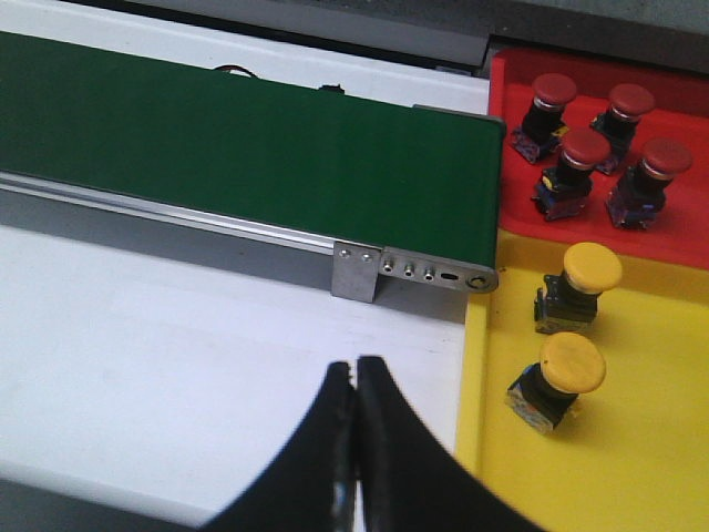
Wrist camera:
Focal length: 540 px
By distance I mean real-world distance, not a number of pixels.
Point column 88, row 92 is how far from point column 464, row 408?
roughly 37.6 cm
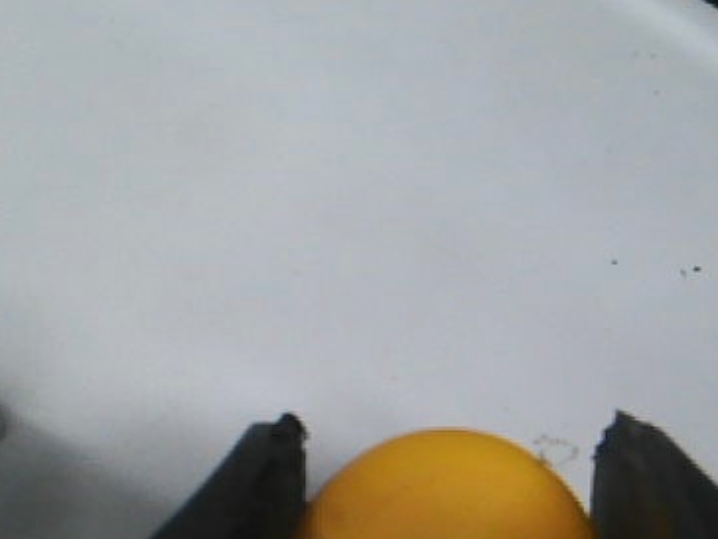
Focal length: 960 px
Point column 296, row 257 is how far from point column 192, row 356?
roughly 2.8 cm
